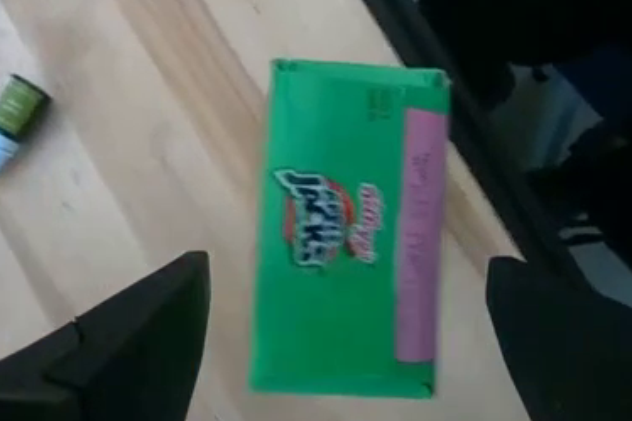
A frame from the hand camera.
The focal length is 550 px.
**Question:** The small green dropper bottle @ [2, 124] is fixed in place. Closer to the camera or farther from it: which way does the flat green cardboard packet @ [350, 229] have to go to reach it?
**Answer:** Farther

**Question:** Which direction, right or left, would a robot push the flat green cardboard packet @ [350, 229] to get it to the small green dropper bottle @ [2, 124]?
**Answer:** Left

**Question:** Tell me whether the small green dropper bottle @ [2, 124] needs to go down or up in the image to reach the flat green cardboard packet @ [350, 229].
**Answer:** Down

